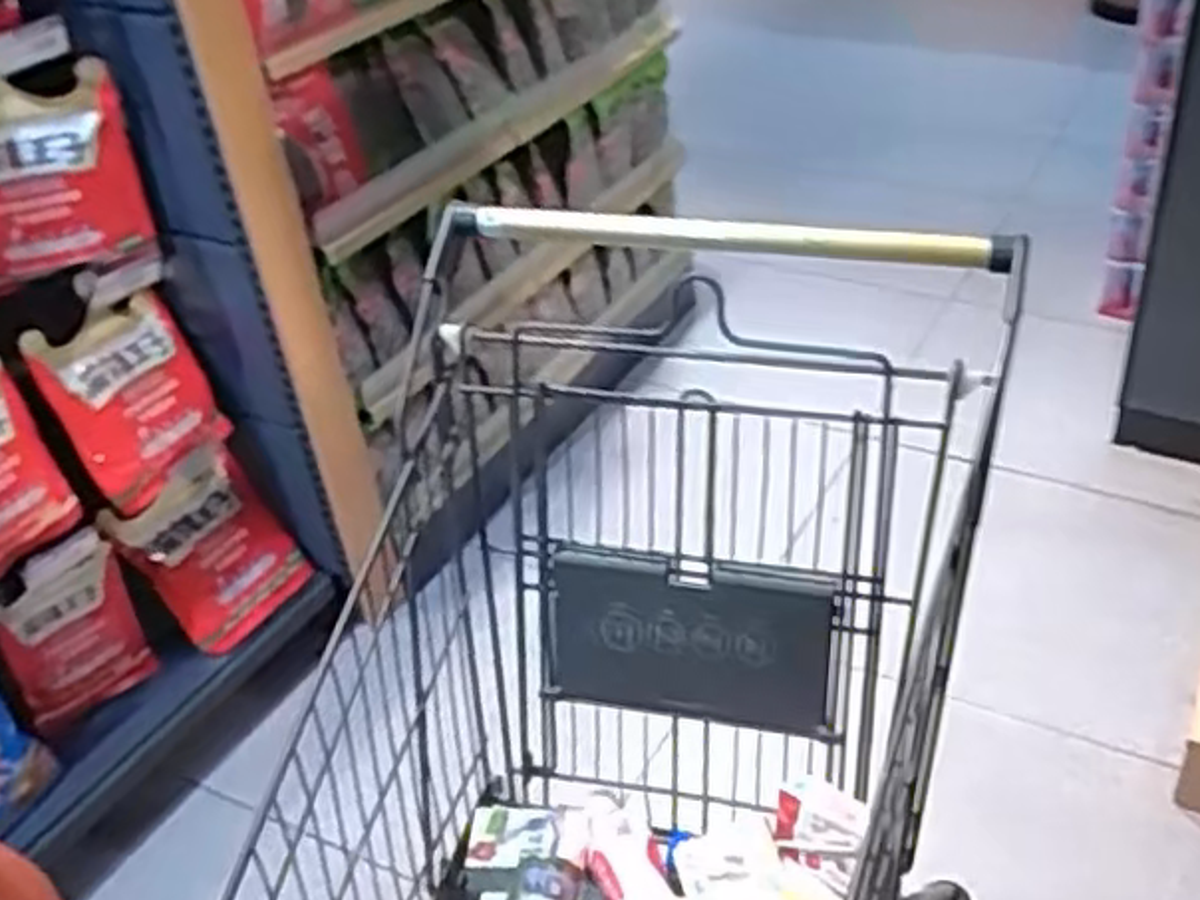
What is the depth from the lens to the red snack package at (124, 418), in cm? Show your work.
Edges: (34, 329), (142, 510)
Physical size across the line of sight ~ 29.3 cm
Size in the image = sqrt((142 - 34)**2 + (510 - 329)**2) = 211 px
Focal length ~ 1160 px
Distance = focal length * physical size / size in the image = 1160 * 29.3 / 211 = 161.1 cm
